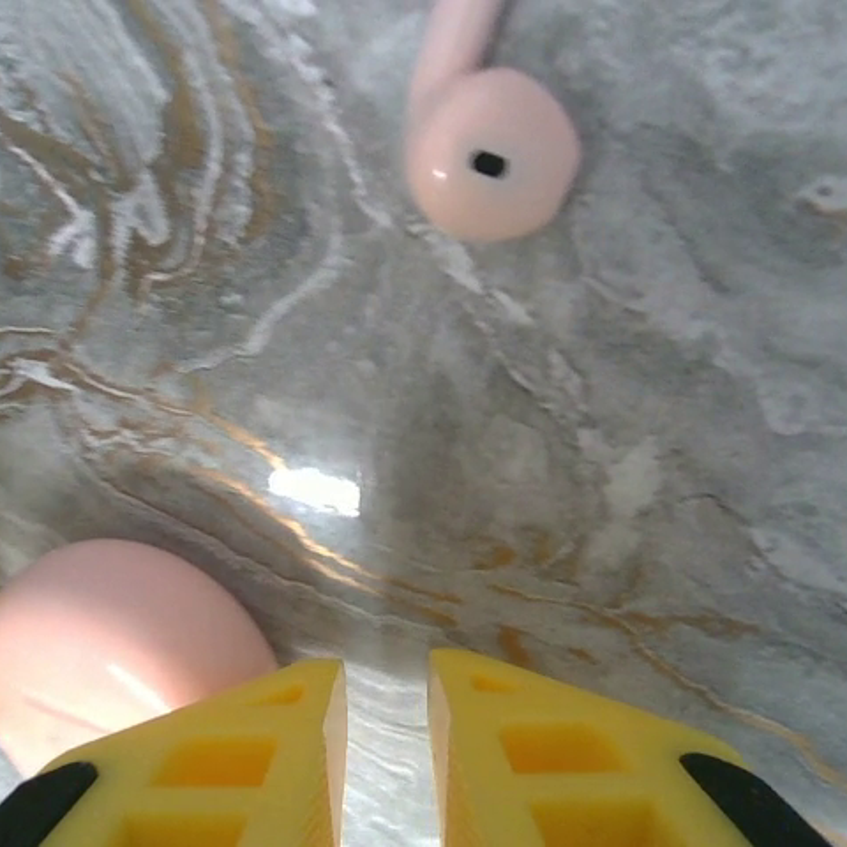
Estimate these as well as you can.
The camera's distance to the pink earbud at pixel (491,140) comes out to 61 millimeters.
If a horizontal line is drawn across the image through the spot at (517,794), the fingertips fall above it.
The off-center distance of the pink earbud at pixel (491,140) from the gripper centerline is 9 millimeters to the right.
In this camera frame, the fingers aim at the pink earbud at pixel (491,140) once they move up.
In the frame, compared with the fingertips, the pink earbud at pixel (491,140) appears higher.
